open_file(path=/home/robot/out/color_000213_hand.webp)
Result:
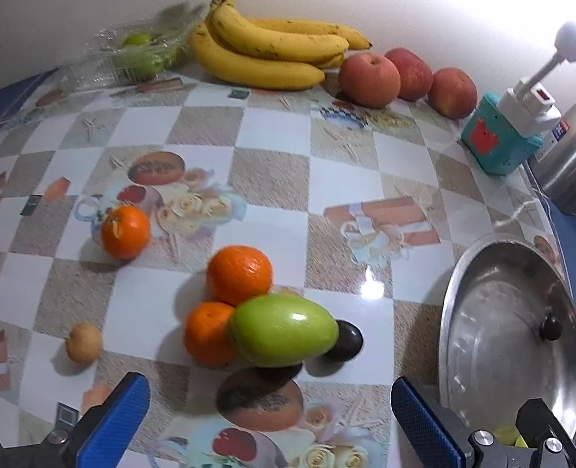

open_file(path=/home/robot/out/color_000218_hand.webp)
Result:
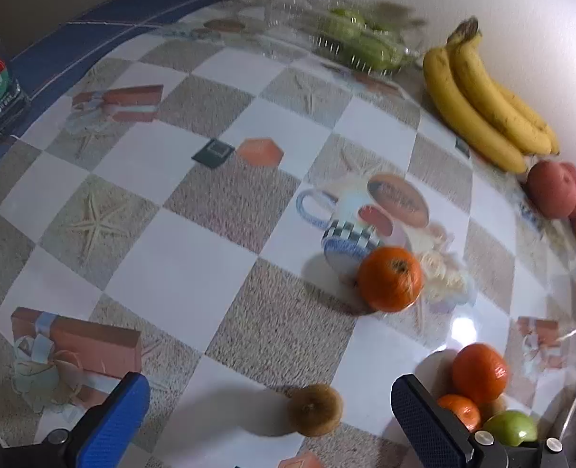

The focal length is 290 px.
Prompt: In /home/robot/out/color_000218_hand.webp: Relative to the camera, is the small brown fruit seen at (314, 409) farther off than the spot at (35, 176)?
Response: nope

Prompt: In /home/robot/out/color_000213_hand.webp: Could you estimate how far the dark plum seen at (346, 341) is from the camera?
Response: 161 mm

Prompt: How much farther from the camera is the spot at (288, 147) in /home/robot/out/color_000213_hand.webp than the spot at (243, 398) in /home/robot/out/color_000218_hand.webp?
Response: 133 mm

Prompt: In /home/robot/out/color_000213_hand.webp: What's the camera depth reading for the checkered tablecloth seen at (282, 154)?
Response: 253 mm

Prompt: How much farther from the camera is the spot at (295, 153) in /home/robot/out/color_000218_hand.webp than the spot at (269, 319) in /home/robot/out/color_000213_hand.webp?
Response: 78 mm

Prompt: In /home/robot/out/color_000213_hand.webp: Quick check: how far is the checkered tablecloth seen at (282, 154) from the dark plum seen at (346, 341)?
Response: 166 mm

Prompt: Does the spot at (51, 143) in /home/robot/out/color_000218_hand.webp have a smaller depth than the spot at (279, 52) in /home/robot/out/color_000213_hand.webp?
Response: yep

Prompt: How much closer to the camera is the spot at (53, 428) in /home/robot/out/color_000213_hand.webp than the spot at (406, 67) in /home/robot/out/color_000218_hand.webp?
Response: 213 mm

